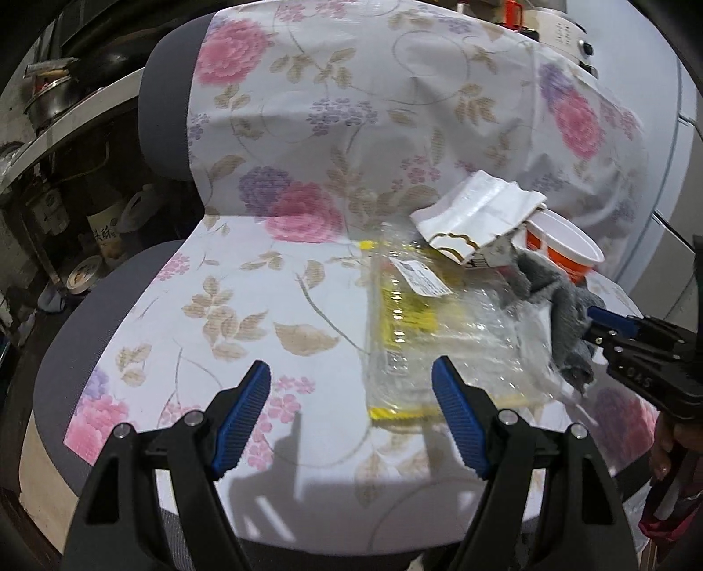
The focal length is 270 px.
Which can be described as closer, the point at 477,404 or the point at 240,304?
the point at 477,404

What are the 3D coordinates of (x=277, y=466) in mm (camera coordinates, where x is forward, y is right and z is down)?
(135, -44, 102)

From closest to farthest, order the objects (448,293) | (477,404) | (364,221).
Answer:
(477,404)
(448,293)
(364,221)

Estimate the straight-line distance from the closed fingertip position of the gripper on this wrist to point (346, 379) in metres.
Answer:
0.057

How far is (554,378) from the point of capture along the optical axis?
0.536 feet

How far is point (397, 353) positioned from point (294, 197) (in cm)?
25.1

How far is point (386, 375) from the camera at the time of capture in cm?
17.7

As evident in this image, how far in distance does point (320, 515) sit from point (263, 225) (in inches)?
13.31

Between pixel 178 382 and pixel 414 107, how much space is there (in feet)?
1.153

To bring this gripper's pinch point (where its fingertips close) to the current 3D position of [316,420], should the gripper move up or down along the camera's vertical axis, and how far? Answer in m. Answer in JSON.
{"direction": "down", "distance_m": 0.045}

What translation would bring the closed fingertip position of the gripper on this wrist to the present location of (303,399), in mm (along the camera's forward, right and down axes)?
(41, -31, 35)

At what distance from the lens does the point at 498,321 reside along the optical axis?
0.737 ft

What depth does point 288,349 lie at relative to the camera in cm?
20.4

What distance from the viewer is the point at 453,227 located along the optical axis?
0.891 feet

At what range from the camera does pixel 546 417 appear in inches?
6.06

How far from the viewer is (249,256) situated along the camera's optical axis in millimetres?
301

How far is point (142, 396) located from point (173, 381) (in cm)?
3.2

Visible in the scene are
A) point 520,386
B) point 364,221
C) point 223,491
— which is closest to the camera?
point 223,491

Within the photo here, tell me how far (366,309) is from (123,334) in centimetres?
24.1

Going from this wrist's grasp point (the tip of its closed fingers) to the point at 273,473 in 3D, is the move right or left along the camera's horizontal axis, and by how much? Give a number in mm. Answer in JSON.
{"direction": "left", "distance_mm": 45}

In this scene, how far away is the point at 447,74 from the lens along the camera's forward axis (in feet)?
0.713

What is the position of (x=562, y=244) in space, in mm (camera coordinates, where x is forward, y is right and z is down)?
(227, 233, -57)

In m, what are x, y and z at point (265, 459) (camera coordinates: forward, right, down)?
(0.138, -0.052, 0.100)

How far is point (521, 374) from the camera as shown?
182 millimetres

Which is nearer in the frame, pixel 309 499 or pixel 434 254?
pixel 309 499

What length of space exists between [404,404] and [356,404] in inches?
1.31

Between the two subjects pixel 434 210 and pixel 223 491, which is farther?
pixel 434 210
